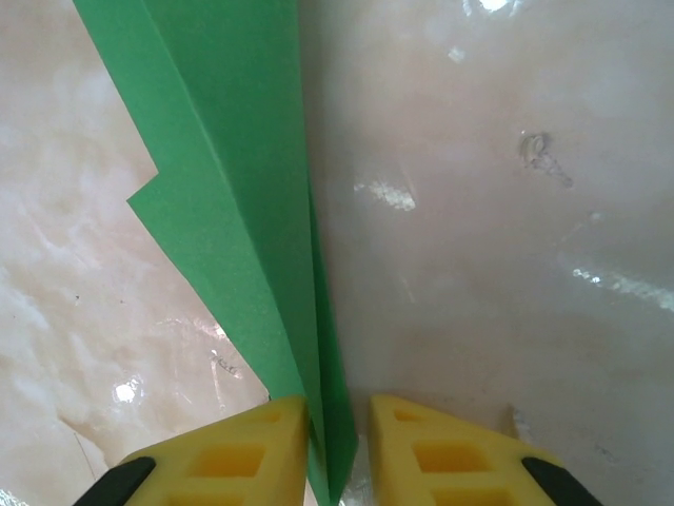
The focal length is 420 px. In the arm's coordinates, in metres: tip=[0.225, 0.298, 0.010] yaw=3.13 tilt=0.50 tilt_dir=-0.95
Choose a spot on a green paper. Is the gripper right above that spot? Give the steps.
Green paper: at (204, 71)
Where the gripper would land: (340, 414)
Offset right in the image ≈ -0.021 m
Offset up in the image ≈ 0.073 m
Image right, in the arm's axes = (cos(yaw), sin(yaw)) = (cos(3.13), sin(3.13)) = (-1.000, 0.012)
Image up, in the arm's axes = (-sin(yaw), cos(yaw)) = (-0.012, -1.000)
Move = offset right × image right + offset up × image up = -0.021 × (-1.000, 0.012) + 0.073 × (-0.012, -1.000) = (0.020, -0.073) m
New position = tip + move = (0.225, 0.298) + (0.020, -0.073) = (0.245, 0.225) m
Distance to move = √(0.020² + (-0.073)²) = 0.076 m
Lined up (within 0.02 m)? 0.076 ≥ 0.02, so no
